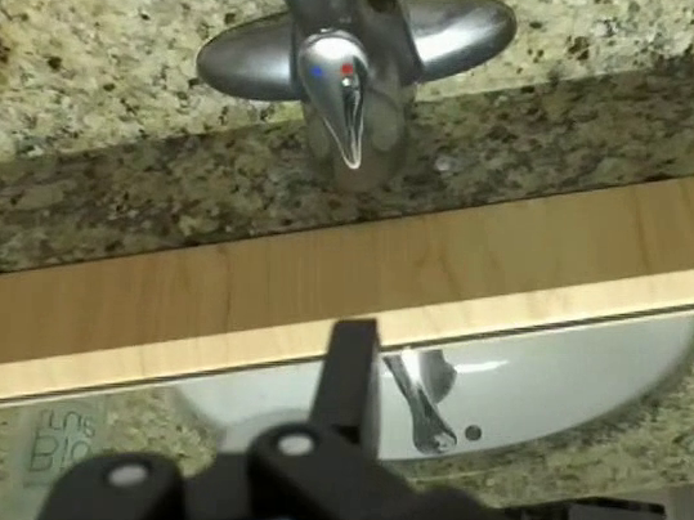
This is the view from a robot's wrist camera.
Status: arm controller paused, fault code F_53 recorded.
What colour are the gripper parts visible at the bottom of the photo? Predominantly black
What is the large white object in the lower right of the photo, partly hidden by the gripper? It is a sink basin.
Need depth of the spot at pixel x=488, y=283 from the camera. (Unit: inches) 16.8 inches.
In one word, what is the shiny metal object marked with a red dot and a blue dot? Faucet
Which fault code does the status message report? The reported fault code is F_53.
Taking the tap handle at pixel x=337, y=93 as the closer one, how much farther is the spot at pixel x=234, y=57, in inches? 3.3 inches.
